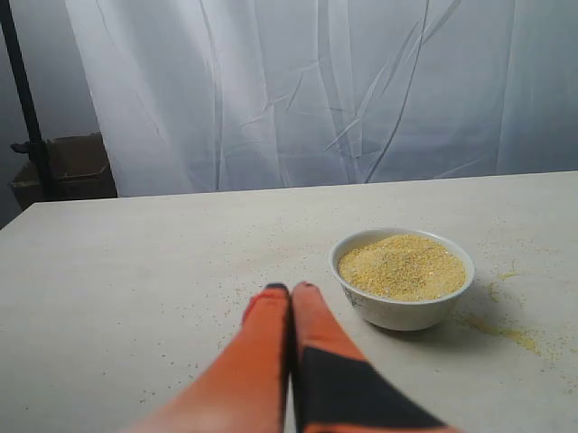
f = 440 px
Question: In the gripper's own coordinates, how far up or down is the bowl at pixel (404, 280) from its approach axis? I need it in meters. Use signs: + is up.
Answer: -0.138

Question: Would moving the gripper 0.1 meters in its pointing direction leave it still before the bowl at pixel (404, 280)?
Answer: yep

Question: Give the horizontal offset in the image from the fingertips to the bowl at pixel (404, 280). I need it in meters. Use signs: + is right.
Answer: 0.102

